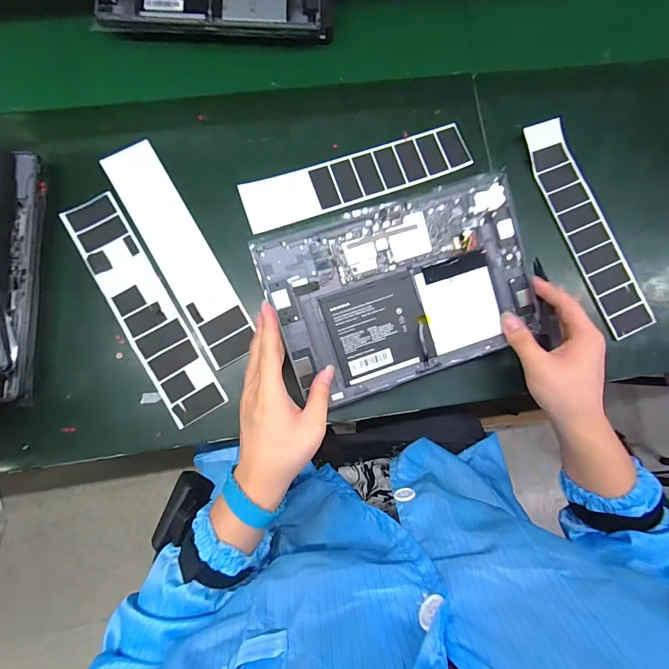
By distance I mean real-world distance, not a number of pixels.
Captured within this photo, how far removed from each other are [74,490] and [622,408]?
5.520 ft

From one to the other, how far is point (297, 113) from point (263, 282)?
0.230m

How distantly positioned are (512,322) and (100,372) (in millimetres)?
428

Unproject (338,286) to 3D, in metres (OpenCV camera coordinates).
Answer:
(0.004, -0.046, 0.349)

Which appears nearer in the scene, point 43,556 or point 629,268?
point 629,268

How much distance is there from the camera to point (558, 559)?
249mm

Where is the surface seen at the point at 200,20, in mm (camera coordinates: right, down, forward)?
(-154, -361, 414)

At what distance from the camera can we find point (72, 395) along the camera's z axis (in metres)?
0.375

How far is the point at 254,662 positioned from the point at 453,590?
0.411 feet

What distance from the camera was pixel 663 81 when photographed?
1.463 feet

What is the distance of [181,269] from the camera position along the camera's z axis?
395 mm

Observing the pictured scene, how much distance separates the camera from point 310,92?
426 millimetres

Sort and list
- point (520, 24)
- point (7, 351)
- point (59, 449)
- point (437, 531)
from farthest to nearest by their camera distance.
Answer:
point (520, 24)
point (59, 449)
point (7, 351)
point (437, 531)

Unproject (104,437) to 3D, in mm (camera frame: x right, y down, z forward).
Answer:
(-239, 107, 373)

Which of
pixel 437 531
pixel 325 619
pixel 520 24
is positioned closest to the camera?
pixel 325 619

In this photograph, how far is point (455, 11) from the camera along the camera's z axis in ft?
1.554

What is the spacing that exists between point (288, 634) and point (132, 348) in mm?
298

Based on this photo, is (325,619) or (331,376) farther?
(331,376)

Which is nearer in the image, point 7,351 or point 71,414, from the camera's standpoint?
point 7,351

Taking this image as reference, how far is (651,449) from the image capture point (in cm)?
114.8

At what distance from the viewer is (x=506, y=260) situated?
0.366 metres

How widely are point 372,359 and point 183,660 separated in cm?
25.7

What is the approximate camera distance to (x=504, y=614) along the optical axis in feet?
0.685
